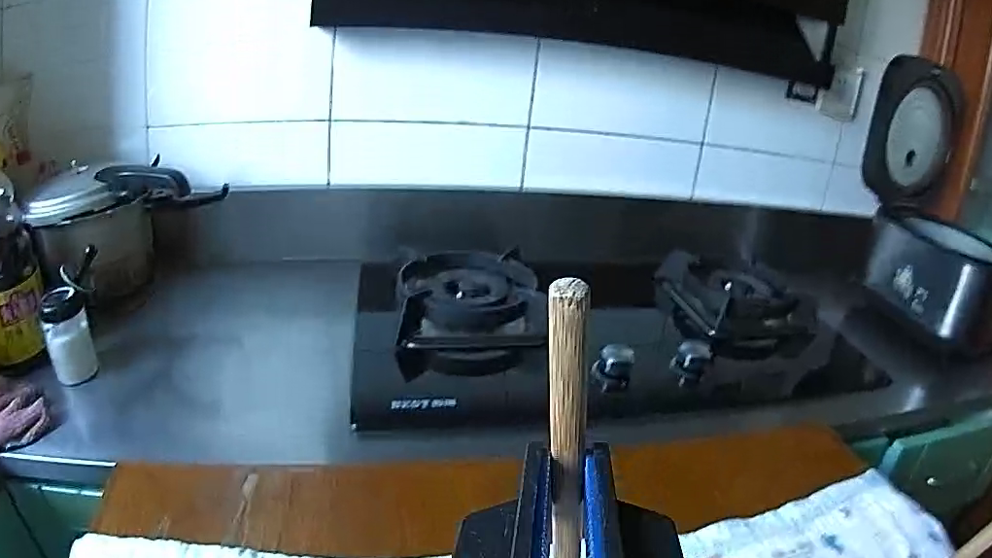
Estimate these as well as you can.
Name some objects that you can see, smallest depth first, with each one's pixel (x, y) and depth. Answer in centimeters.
glass seasoning jar: [70, 346]; 52.7 cm
black gas stove: [445, 340]; 74.3 cm

